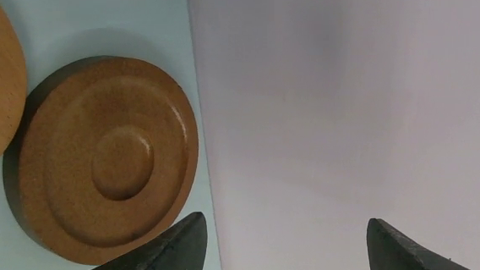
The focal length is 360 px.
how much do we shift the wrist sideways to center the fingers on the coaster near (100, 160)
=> left: 9.4 cm
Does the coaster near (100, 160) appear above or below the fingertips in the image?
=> above
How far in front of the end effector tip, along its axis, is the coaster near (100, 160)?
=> 4.5 cm
